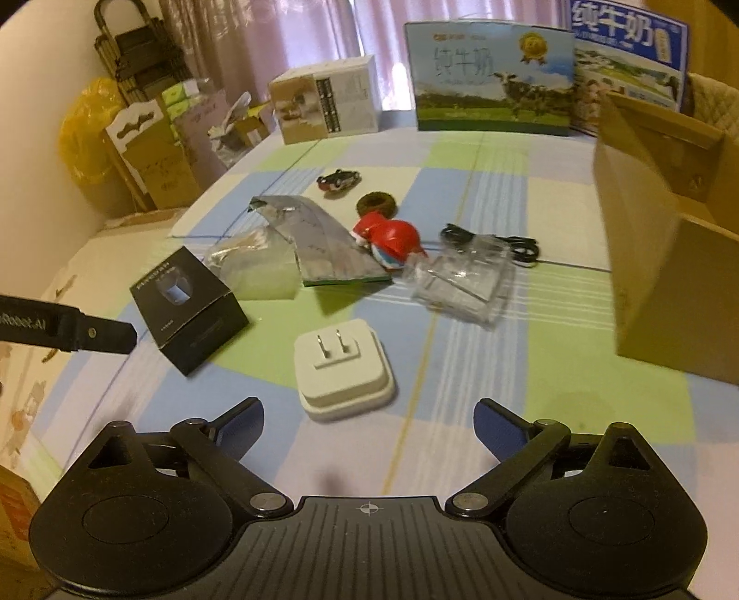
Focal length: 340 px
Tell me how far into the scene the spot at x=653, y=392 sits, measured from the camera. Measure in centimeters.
Depth: 19 cm.
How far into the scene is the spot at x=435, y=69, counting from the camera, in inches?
The spot at x=435, y=69 sits about 17 in away.
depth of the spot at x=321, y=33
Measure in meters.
1.12 m or so.
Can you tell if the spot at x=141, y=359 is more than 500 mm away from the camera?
no
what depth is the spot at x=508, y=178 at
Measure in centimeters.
I'd say 40 cm.
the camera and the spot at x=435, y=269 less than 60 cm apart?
yes
